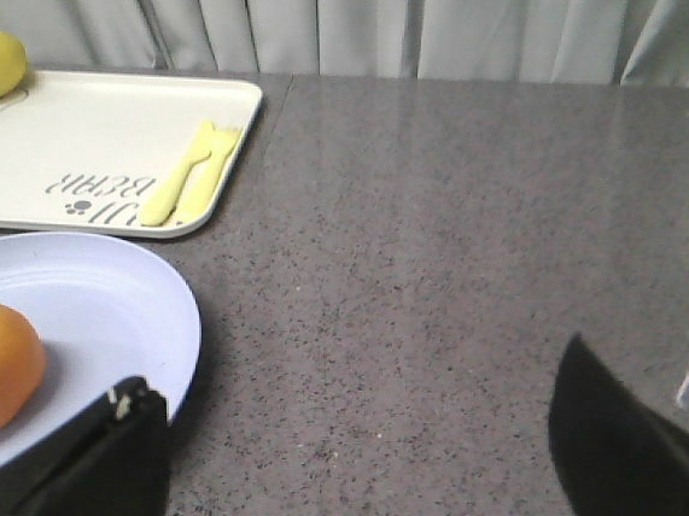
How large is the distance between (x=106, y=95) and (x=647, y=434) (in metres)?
0.641

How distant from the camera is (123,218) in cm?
45.8

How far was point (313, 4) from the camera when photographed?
2.090 ft

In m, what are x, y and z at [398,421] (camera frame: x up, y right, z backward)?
(-0.089, 0.030, -0.326)

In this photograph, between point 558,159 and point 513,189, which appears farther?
point 558,159

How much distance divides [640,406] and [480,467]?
229mm

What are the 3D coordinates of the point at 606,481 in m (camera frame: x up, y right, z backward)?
(-0.035, 0.041, -0.095)

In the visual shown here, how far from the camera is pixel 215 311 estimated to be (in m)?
0.389

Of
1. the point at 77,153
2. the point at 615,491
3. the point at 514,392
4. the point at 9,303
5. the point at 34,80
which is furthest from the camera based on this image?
the point at 34,80

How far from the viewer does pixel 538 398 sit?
0.338 meters

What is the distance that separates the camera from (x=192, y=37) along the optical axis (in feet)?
2.189

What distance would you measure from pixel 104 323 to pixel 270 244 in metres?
0.128

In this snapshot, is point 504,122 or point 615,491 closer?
point 615,491

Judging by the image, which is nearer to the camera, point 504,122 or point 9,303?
point 9,303

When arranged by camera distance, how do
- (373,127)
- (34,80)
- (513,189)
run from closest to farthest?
(513,189)
(373,127)
(34,80)

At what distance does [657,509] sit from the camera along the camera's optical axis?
8.1cm

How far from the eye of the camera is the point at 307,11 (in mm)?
640

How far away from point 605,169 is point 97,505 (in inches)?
20.52

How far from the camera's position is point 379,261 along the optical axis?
0.427 m

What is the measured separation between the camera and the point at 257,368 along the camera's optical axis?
354mm

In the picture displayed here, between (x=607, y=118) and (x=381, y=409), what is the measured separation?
421 millimetres

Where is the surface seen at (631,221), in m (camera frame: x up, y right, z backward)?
(0.029, 0.223, -0.465)

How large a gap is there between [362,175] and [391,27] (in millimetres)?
228
